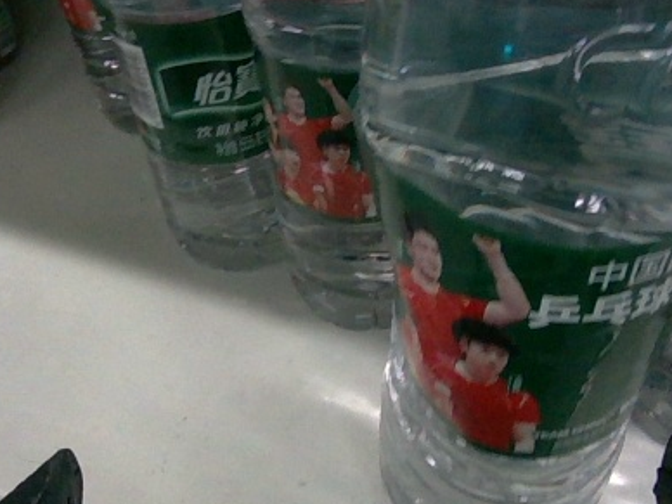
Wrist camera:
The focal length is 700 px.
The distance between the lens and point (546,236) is 0.094m.
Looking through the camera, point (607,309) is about 0.101m away.
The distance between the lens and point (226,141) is 0.244m.
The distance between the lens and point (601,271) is 0.096m.
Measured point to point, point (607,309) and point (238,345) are 0.186m apart.
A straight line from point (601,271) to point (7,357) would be 0.247m long.
